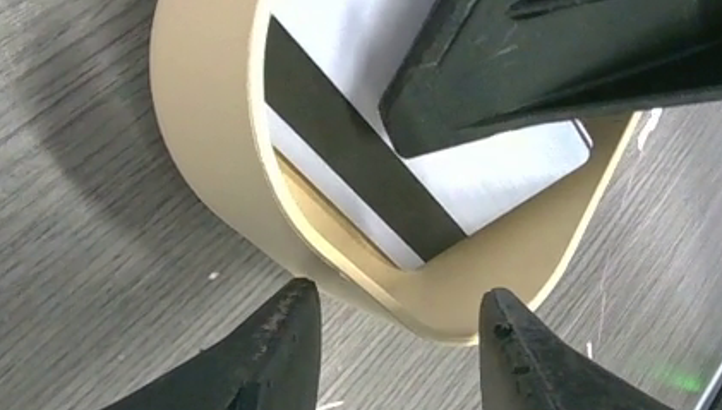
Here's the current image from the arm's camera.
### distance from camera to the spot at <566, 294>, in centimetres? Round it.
25 centimetres

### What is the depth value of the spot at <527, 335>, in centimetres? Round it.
11 centimetres

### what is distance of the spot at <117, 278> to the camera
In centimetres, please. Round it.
15 centimetres

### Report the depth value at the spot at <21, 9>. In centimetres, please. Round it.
13 centimetres

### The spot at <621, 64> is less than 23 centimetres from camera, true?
yep

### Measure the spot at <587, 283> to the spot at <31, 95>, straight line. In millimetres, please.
196 millimetres

